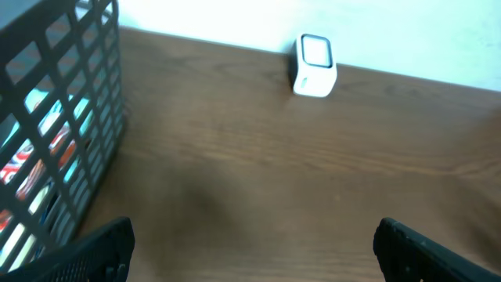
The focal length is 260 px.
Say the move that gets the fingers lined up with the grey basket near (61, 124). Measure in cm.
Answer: left 14, up 0
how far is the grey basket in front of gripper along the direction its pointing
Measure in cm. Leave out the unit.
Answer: 10
